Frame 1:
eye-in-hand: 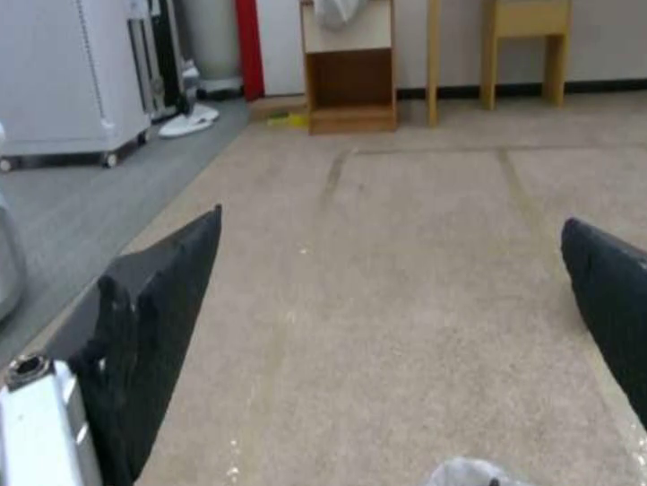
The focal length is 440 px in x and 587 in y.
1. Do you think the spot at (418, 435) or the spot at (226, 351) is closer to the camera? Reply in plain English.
The spot at (418, 435) sits closer.
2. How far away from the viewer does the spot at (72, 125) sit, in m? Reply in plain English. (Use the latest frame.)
1.83 m from the camera.
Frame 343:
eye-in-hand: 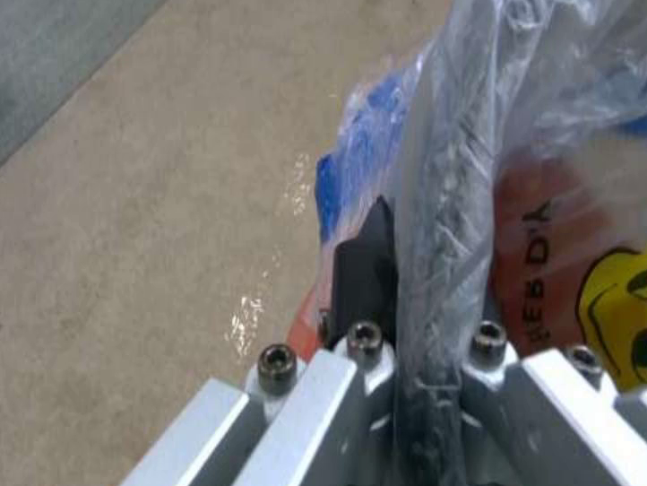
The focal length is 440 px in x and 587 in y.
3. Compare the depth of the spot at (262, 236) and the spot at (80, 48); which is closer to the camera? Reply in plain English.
Closer: the spot at (262, 236)
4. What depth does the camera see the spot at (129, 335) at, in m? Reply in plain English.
It's roughly 0.58 m from the lens.
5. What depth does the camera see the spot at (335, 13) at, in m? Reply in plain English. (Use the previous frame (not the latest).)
The spot at (335, 13) sits about 1.72 m away.
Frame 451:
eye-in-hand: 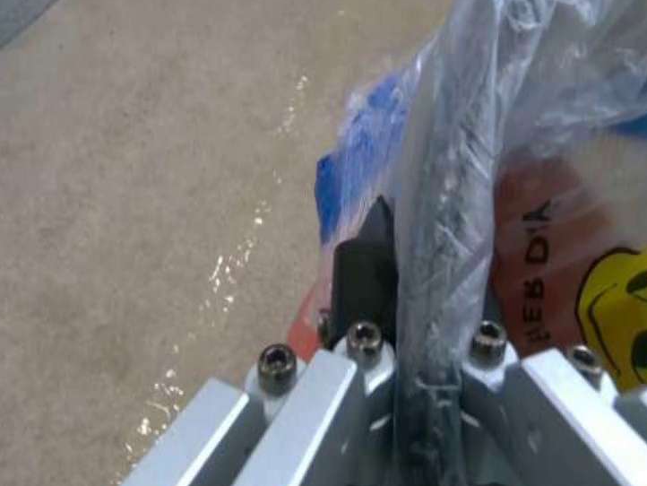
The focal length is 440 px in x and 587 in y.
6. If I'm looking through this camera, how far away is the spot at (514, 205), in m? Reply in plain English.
Its depth is about 0.18 m.
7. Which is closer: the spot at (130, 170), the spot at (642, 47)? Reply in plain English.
Looks like the spot at (642, 47).
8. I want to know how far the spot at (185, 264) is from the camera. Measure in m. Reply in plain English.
0.51 m.
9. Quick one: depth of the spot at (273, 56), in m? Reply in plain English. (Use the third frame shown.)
I'd estimate 0.71 m.
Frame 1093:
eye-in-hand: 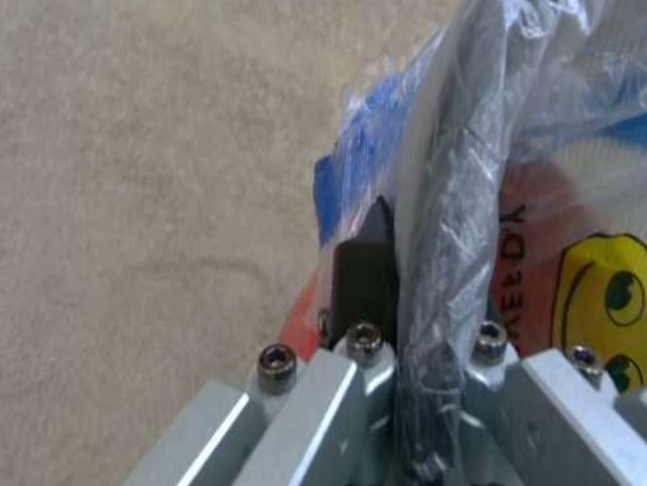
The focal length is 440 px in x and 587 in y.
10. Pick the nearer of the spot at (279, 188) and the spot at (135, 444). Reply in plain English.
The spot at (135, 444), I think.
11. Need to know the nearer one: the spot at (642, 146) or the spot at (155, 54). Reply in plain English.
The spot at (642, 146) is closer to the camera.
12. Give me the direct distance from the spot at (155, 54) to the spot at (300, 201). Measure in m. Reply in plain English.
Somewhere around 0.18 m.
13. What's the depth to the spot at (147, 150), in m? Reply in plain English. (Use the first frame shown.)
I'd estimate 2.01 m.
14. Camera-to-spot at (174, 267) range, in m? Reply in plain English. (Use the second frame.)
The camera is 0.64 m from the spot at (174, 267).
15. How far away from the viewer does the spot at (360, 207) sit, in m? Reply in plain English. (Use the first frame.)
1.32 m.
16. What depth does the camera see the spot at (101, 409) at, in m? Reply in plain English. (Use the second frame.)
About 0.53 m from the camera.
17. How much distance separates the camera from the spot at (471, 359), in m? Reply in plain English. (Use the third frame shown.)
The spot at (471, 359) sits about 0.09 m away.
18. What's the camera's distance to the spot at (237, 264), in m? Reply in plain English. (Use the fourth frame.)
0.42 m or so.
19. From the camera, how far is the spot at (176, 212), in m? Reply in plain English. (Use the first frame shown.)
About 1.43 m.
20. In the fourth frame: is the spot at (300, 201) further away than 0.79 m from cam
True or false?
False.
